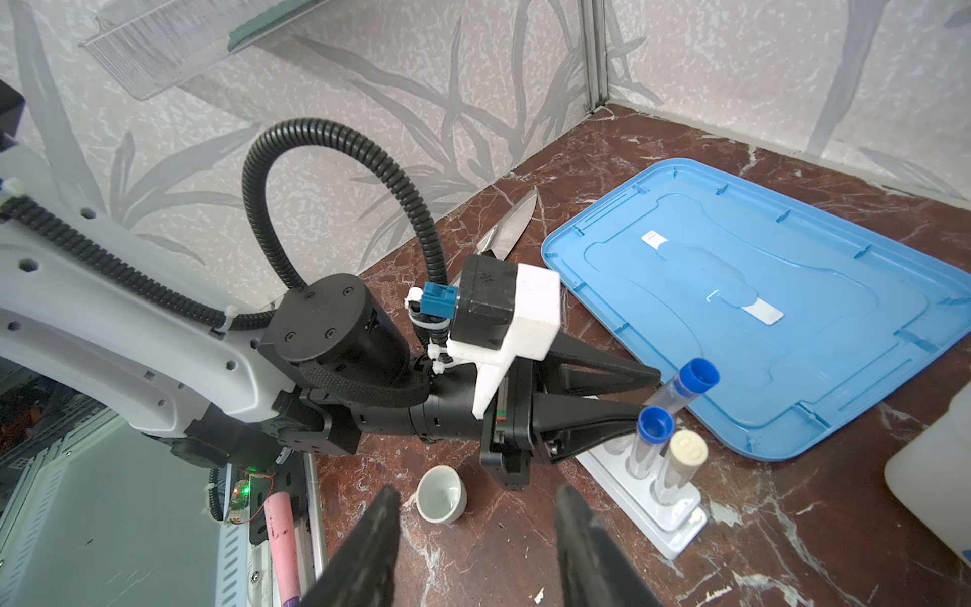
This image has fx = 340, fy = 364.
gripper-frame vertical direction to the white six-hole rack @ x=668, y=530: Down.
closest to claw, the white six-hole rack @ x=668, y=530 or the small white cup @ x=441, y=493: The white six-hole rack.
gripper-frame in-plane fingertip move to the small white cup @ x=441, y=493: 2.7 cm left, 21.3 cm down.
